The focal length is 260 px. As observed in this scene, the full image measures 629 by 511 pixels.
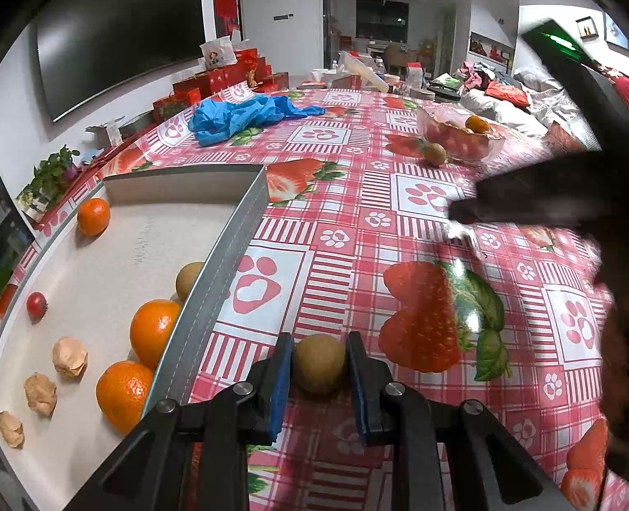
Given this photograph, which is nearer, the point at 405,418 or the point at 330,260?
the point at 405,418

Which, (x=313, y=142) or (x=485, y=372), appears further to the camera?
(x=313, y=142)

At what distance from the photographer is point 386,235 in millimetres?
179

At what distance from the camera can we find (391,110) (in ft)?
1.388

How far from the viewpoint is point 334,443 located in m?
0.091

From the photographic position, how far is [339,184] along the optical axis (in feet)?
0.741

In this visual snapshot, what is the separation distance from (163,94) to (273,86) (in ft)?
3.450

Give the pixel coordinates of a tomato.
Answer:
[36,304]

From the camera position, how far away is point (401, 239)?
6.96 inches

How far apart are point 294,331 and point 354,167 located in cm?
18.2

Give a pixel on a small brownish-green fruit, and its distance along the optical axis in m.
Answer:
[318,363], 0.097 m

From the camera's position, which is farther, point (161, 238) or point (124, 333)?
point (161, 238)

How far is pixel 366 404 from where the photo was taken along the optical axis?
70mm

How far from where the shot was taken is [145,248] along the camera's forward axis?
0.174 meters

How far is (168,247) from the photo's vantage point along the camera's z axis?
173 mm

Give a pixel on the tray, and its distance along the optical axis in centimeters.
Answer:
(218, 276), 13.3 centimeters

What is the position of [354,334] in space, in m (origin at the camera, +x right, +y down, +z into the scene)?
(0.018, 0.036, 0.113)

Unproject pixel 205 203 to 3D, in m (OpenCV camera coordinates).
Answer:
(-0.095, -0.047, 0.207)

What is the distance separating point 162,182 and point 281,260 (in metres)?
0.148

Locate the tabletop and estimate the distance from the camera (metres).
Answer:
(359, 248), 0.171 metres

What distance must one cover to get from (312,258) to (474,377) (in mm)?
122
